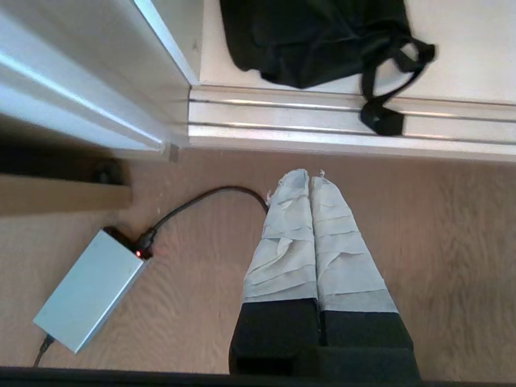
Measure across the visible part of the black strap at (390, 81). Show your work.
Actual span ~ 16.9 cm
Edge pixels: (371, 128), (410, 36)
Span in pixels = sqrt((410 - 371)**2 + (128 - 36)**2) = 100 px
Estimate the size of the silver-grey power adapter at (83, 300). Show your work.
Actual span ~ 22.3 cm
Edge pixels: (55, 338), (126, 244)
Span in pixels = sqrt((126 - 55)**2 + (338 - 244)**2) = 118 px
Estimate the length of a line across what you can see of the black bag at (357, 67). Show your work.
Actual span ~ 32.5 cm
Edge pixels: (238, 67), (424, 67)
Span in pixels = 424 - 238 = 186 px
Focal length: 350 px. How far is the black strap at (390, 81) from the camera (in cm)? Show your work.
Depth = focal length * actual span / span in pixels = 350 * 16.9 / 100 = 59.1 cm
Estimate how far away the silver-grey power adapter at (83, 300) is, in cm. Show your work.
Depth = focal length * actual span / span in pixels = 350 * 22.3 / 118 = 66.1 cm
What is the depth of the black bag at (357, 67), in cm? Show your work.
Depth = focal length * actual span / span in pixels = 350 * 32.5 / 186 = 61.2 cm
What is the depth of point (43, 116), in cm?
37.6
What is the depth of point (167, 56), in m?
0.500
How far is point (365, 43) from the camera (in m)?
0.589
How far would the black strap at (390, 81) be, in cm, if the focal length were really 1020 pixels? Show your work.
Depth = focal length * actual span / span in pixels = 1020 * 16.9 / 100 = 172.4 cm
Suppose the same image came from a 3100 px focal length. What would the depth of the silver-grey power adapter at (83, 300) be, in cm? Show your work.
Depth = focal length * actual span / span in pixels = 3100 * 22.3 / 118 = 585.8 cm
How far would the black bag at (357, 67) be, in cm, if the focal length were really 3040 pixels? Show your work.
Depth = focal length * actual span / span in pixels = 3040 * 32.5 / 186 = 531.2 cm
